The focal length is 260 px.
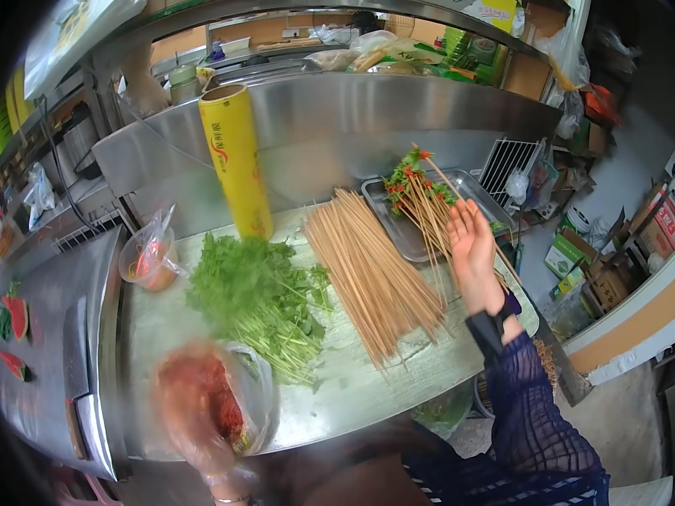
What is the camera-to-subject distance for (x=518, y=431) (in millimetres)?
183

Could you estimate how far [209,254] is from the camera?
514 millimetres

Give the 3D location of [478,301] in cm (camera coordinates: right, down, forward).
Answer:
(20.5, 7.2, 33.5)

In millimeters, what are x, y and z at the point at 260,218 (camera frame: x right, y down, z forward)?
(-168, -75, 544)

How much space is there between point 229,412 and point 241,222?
376 millimetres

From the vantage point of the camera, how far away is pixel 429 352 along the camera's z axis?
45.2 cm

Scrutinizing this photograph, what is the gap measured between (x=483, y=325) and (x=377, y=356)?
0.708 ft

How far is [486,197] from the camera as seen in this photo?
0.708 metres

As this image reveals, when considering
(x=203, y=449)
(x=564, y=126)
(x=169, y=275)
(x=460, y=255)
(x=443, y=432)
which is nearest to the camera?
(x=203, y=449)

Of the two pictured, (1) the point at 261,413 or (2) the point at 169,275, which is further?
(2) the point at 169,275

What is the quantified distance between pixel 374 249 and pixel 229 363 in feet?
1.246

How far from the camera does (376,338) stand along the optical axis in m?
0.471

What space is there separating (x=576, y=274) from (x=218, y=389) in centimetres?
193.5

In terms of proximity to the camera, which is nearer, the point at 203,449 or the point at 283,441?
the point at 203,449

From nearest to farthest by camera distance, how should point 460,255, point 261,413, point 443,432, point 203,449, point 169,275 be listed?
point 203,449, point 261,413, point 460,255, point 169,275, point 443,432

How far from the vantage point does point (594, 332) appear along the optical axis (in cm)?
68.9

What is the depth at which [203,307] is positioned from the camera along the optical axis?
0.476m

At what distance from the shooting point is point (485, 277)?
0.337 meters

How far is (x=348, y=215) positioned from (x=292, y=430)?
493 millimetres

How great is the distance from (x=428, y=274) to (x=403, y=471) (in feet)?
1.394

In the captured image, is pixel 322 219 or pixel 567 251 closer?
pixel 322 219

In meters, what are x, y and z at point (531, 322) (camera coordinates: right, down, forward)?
(0.455, 0.166, 0.471)

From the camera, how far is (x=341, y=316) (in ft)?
1.615
